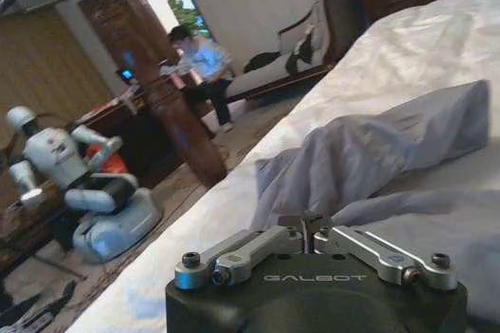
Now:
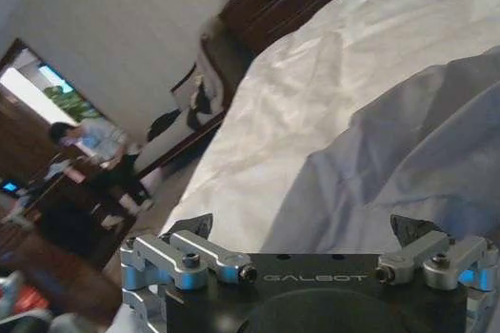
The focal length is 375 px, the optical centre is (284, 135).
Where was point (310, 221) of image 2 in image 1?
[427, 123]
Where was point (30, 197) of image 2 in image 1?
[139, 87]
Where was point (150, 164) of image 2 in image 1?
[239, 93]
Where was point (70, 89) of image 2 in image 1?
[191, 7]
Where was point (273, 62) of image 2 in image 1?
[396, 27]
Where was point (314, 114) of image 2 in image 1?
[431, 73]
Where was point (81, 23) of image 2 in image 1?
out of view
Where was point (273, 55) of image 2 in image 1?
[397, 22]
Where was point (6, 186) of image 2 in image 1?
[123, 73]
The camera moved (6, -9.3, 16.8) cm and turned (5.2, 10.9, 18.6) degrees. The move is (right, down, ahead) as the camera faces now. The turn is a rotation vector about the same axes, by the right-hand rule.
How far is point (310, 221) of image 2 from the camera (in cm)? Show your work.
Same point in image 1: (427, 123)
Lens distortion: small
With the camera's turn undone = (427, 123) rotated by (-5.2, -10.9, -18.6) degrees = (346, 125)
Shift in y = 125 - 221 = -96 px
Pixels from centre = 125 - 135 = -10 px
Depth = (focal length · move down - pixels from centre · move ahead) / shift = (375 · (-9.3) - (-10) · 16.8) / (-96) = (-3487.5 - (-168)) / (-96) = -3319.5 / (-96) = 34.6 cm
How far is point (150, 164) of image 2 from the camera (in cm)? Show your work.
Same point in image 1: (239, 93)
Lens distortion: small
With the camera's turn undone = (239, 93) rotated by (-5.2, -10.9, -18.6) degrees = (159, 155)
Shift in x = 159 - 150 = 9 px, too small to triangulate
Depth by eye ≈ 366.9 cm
